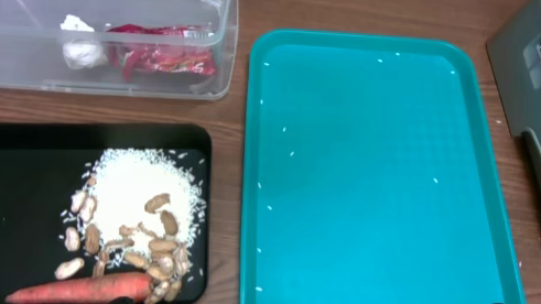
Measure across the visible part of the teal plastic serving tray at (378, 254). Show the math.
Actual size: about 30.2 cm
Edge pixels: (242, 205), (504, 205)
Apparent size = 504 - 242 = 262 px
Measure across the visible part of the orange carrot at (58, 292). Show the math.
Actual size: about 12.8 cm
Edge pixels: (7, 296), (150, 285)
Apparent size = sqrt((150 - 7)^2 + (296 - 285)^2) = 143 px
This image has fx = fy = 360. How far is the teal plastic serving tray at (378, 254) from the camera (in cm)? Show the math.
Depth = focal length * actual size / apparent size = 360 * 30.2 / 262 = 41.5 cm
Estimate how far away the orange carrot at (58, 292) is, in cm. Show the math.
Depth = focal length * actual size / apparent size = 360 * 12.8 / 143 = 32.2 cm
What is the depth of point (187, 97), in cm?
42.2
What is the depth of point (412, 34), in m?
0.512
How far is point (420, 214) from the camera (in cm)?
41.5
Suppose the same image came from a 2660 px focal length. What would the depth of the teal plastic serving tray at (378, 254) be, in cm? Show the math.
Depth = focal length * actual size / apparent size = 2660 * 30.2 / 262 = 306.6 cm
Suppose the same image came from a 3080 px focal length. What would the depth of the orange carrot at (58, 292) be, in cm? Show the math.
Depth = focal length * actual size / apparent size = 3080 * 12.8 / 143 = 275.7 cm
